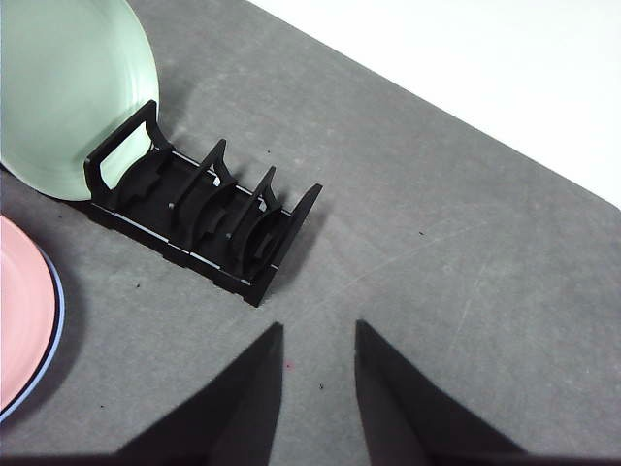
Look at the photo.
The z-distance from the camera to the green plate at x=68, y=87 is 15.9 inches.
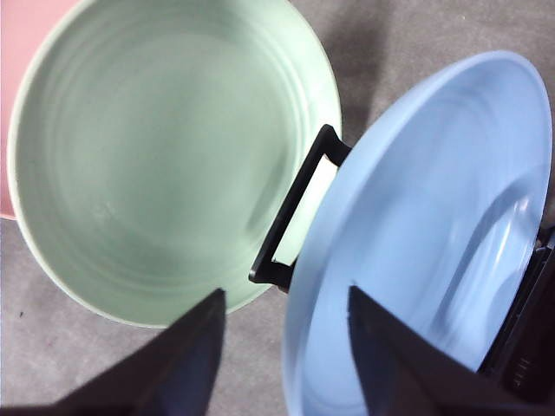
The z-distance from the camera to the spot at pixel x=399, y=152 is 6.0 inches.
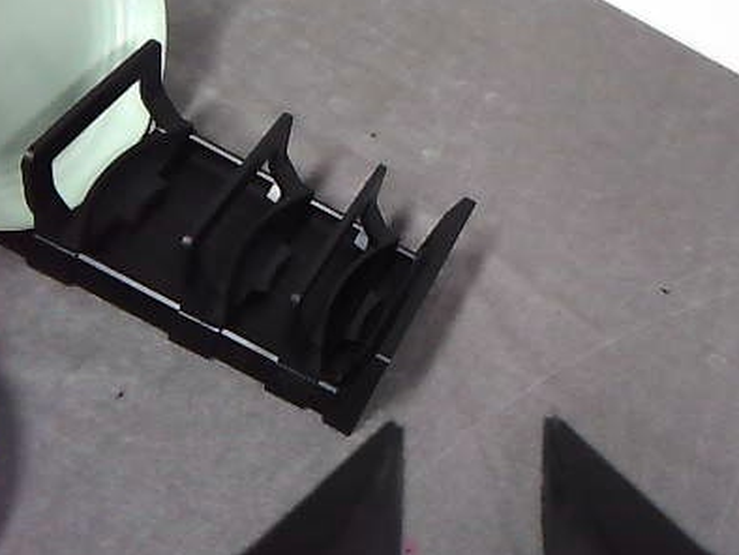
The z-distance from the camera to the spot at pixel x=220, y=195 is 16.6 inches.
